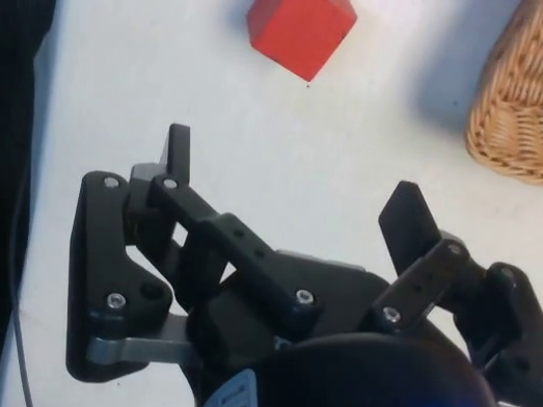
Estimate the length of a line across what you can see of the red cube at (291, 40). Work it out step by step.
Actual size ≈ 5.8 cm
Endpoints: (249, 40), (342, 40)
Size in pixels = 342 − 249 = 93 px
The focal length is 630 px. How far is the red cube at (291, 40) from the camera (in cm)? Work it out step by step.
Depth = focal length × actual size / size in pixels = 630 × 5.8 / 93 = 39.3 cm
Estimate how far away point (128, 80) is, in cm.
47.2
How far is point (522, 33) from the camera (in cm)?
39.1
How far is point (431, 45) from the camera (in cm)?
45.7
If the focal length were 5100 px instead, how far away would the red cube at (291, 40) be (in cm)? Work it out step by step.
Depth = focal length × actual size / size in pixels = 5100 × 5.8 / 93 = 318.1 cm
